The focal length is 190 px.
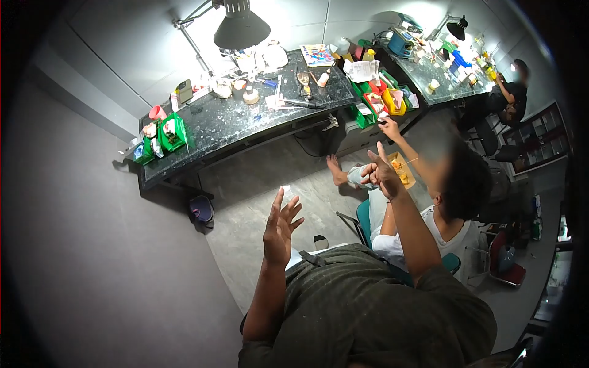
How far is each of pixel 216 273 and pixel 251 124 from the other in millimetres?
1134

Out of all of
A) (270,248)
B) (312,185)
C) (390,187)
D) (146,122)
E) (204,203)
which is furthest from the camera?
(312,185)

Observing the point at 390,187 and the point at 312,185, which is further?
the point at 312,185

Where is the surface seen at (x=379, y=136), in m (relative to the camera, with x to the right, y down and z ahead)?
(0.659, -0.430, 1.253)

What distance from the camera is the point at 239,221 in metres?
1.418

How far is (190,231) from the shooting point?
123.9 cm

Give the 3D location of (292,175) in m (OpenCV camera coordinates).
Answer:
(0.005, -0.151, 1.510)

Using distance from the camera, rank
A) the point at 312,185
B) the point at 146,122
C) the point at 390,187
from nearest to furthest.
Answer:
the point at 390,187 → the point at 146,122 → the point at 312,185

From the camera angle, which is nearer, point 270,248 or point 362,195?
point 270,248

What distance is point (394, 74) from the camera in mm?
1638

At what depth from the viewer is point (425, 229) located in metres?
0.375

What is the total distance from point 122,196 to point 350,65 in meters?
1.365

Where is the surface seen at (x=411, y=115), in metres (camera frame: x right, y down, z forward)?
(0.802, -0.523, 0.993)

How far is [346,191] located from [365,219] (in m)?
0.483

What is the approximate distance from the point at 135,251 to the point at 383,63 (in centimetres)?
269.8

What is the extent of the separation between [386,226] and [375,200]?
0.766 ft

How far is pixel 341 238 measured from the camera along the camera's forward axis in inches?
55.54

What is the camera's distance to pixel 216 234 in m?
1.405

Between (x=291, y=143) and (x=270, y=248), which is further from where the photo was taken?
(x=291, y=143)

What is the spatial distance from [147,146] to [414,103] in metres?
1.531

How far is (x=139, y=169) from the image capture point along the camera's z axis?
783 millimetres

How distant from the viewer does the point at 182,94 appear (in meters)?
0.749

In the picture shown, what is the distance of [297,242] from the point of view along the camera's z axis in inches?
57.76
